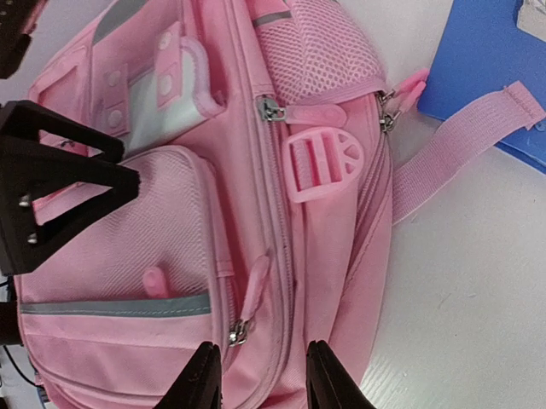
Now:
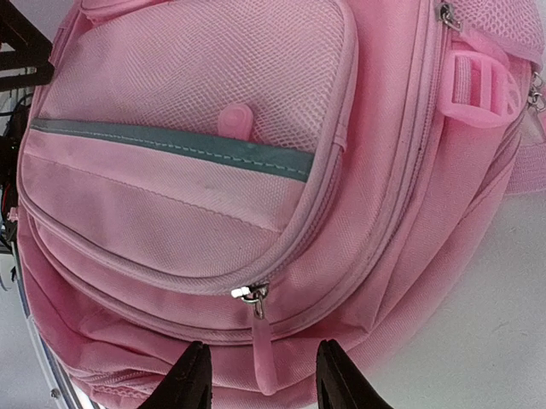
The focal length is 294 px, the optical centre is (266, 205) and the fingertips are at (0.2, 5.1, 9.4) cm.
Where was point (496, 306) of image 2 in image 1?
[433, 286]
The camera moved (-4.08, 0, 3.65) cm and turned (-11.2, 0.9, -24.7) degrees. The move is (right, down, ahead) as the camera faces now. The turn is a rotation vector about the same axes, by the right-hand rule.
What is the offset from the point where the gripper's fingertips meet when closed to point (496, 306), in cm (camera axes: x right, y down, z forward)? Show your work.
Same point in image 1: (433, 286)
Lens distortion: too large to triangulate
Estimated depth ≈ 10.9 cm
Right of the camera ≈ 11.4 cm
Down from the camera ≈ 5.0 cm
Offset = (right, down, depth) − fingertips = (11.4, 5.0, 10.9) − (0.2, 5.1, 9.4) = (11.2, -0.1, 1.5) cm
Between the fingers? no
